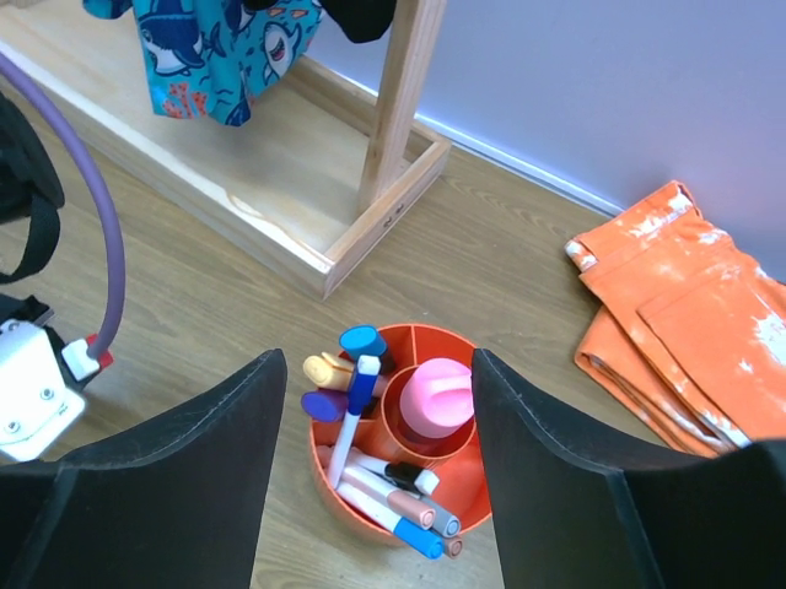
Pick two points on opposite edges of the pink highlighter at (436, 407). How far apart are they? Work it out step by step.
Actual size ≈ 4.7 cm
Edges: (436, 358), (436, 438)
Size in pixels = 438 − 358 = 80 px
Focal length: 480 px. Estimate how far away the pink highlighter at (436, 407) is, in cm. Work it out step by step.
Distance = focal length × actual size ÷ size in pixels = 480 × 4.7 ÷ 80 = 28.2 cm
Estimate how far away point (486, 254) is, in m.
0.540
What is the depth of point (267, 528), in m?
0.361
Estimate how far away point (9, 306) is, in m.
0.284
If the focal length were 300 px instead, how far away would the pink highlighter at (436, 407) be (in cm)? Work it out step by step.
Distance = focal length × actual size ÷ size in pixels = 300 × 4.7 ÷ 80 = 17.6 cm
